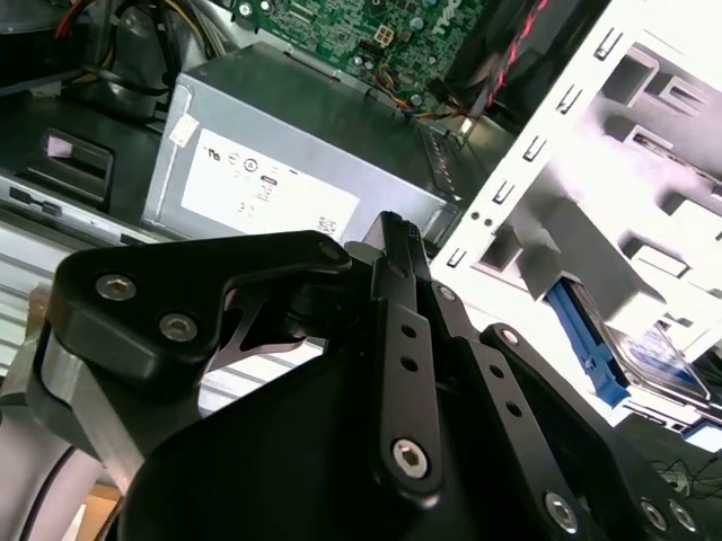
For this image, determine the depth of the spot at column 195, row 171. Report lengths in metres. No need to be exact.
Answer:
Approx. 0.21 metres
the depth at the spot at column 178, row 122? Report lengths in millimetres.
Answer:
Approx. 198 millimetres
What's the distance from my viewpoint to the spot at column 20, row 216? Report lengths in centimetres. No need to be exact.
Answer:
Approx. 22 centimetres
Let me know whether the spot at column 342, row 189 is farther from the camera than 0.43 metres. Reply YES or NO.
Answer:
NO
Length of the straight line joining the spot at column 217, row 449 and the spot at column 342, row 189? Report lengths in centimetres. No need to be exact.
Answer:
Approx. 16 centimetres
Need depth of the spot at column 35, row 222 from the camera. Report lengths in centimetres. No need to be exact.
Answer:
Approx. 22 centimetres
